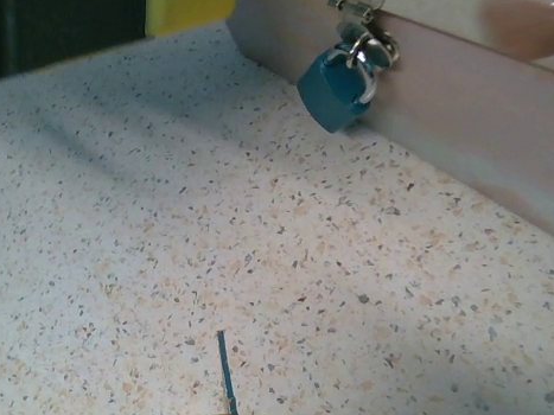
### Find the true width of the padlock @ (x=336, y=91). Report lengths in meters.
0.024 meters.

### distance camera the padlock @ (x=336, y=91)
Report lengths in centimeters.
15.8 centimeters.

